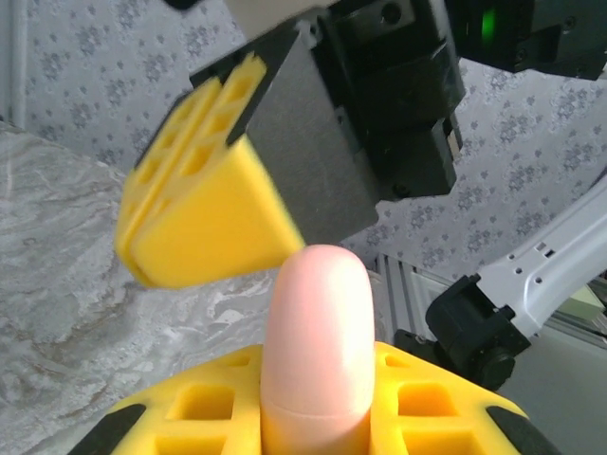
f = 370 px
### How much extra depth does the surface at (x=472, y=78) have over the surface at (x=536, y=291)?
Roughly 24.0 centimetres.

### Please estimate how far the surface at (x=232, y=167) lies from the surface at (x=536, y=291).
About 33.8 centimetres, straight-line.

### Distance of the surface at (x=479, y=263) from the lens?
Approximately 69.8 centimetres.

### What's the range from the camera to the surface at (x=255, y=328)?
Roughly 42.3 centimetres from the viewpoint.

